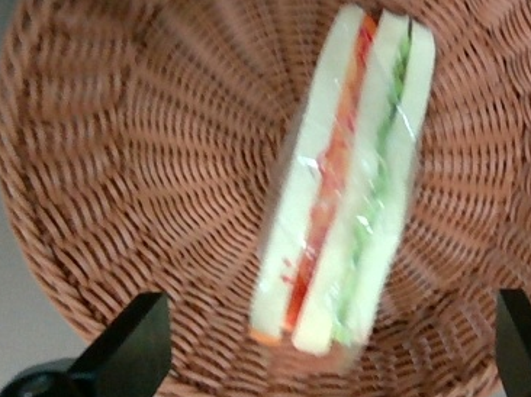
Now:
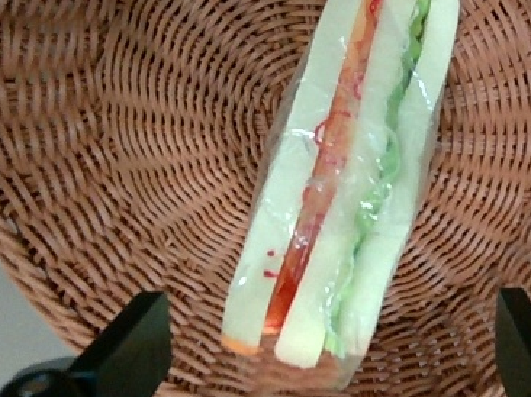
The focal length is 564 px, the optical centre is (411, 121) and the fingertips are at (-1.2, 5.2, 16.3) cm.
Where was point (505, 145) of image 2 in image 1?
[480, 164]
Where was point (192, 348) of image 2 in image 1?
[209, 355]
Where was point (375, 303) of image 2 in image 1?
[372, 302]
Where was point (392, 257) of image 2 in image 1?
[386, 262]
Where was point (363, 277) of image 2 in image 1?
[362, 279]
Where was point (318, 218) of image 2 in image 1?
[323, 232]
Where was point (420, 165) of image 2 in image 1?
[405, 185]
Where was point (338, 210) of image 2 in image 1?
[340, 225]
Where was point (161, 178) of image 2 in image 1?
[178, 204]
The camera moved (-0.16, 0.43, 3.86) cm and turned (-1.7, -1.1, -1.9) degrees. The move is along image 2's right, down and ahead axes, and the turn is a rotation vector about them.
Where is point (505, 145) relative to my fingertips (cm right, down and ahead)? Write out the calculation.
Match in image 1: (480, 164)
Lens distortion: small
With the camera's turn undone = (480, 164) rotated by (1.7, 1.1, 1.9) degrees = (490, 150)
Parallax in x = 490 − 505 = -15 px
Pixels from centre = 490 − 411 = 79 px
Depth = (focal length × move right − pixels from centre × move ahead) ÷ parallax = (564 × (-0.16) − 79 × 3.86) ÷ (-15) = (-90.24 − 304.94) ÷ (-15) = -395.18 ÷ (-15) = 26.3 cm
Right of the camera = (x − centre x) × depth ÷ focal length = (505 − 411) × 26.3 ÷ 564 = 4.4 cm
Down from the camera = (y − centre y) × depth ÷ focal length = (145 − 121) × 26.3 ÷ 564 = 1.1 cm
From the fingertips = (right, down, depth) − fingertips = (4.4, 1.1, 26.3) − (-1.2, 5.2, 16.3) = (5.6, -4.1, 10.0) cm
Between the fingers? no
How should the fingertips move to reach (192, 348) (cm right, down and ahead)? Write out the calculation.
Match in image 1: (209, 355)
Lens distortion: small
With the camera's turn undone = (209, 355) rotated by (1.7, 1.1, 1.9) degrees = (216, 328)
Parallax in x = 216 − 192 = 24 px
Pixels from centre = 216 − 411 = -195 px
Depth = (focal length × move right − pixels from centre × move ahead) ÷ parallax = (564 × (-0.16) − (-195) × 3.86) ÷ 24 = (-90.24 − (-752.7)) ÷ 24 = 662.46 ÷ 24 = 27.6 cm
Right of the camera = (x − centre x) × depth ÷ focal length = (192 − 411) × 27.6 ÷ 564 = -10.7 cm
Down from the camera = (y − centre y) × depth ÷ focal length = (348 − 121) × 27.6 ÷ 564 = 11.1 cm
From the fingertips = (right, down, depth) − fingertips = (-10.7, 11.1, 27.6) − (-1.2, 5.2, 16.3) = (-9.5, 5.9, 11.3) cm
Between the fingers? no
